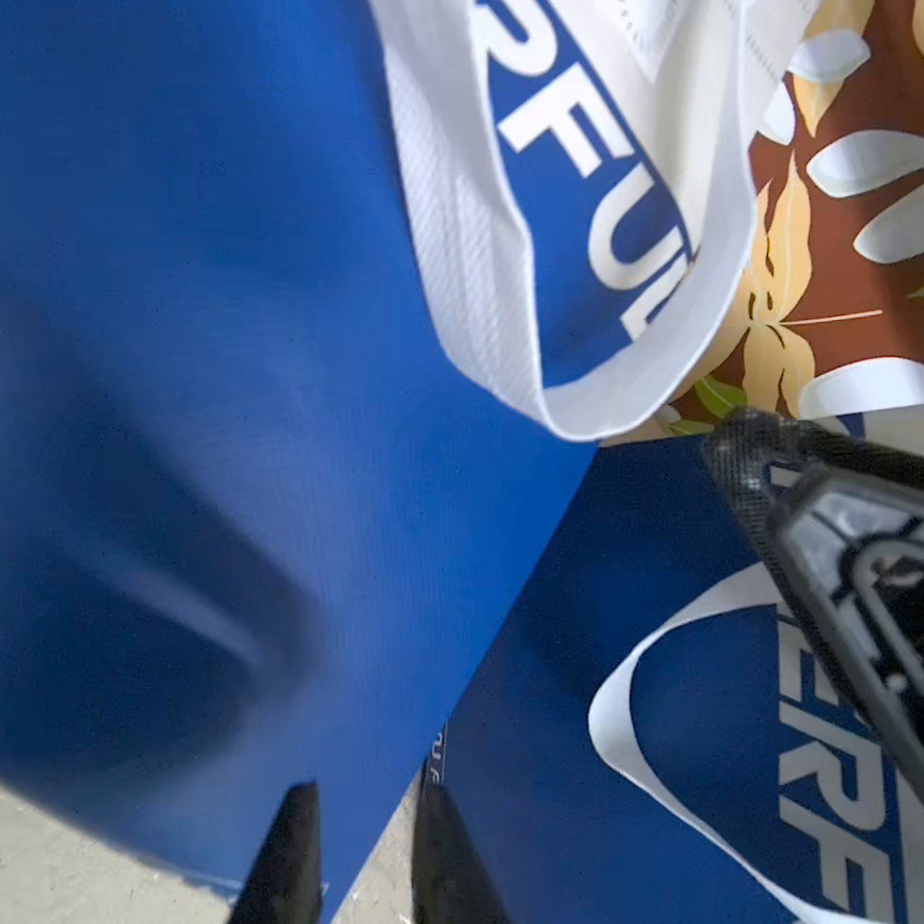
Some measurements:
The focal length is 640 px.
Input: Along the approach direction, how far is the bag at <580, 97> past the fingertips in m?
Output: 0.085 meters.
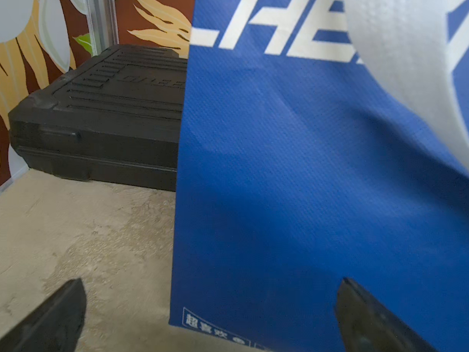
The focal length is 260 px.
Input: Along the approach direction, how far is the black case at <96, 127> past the fingertips in m?
Output: 0.172 meters.
